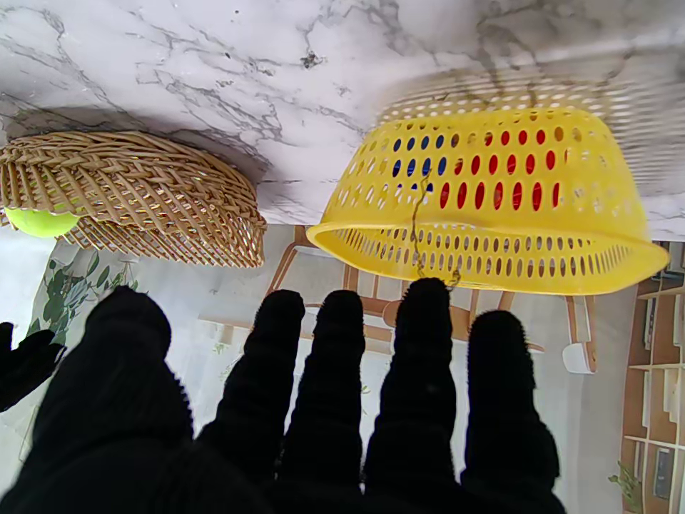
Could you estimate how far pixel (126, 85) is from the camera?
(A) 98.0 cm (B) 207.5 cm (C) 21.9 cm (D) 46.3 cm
(C) 21.9 cm

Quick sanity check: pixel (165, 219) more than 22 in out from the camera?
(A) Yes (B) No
(B) No

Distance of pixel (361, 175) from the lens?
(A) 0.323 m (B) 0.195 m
(B) 0.195 m

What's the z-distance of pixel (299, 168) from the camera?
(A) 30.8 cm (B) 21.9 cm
(A) 30.8 cm

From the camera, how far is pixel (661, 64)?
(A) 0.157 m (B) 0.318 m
(A) 0.157 m

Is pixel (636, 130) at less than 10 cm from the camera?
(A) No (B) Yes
(A) No

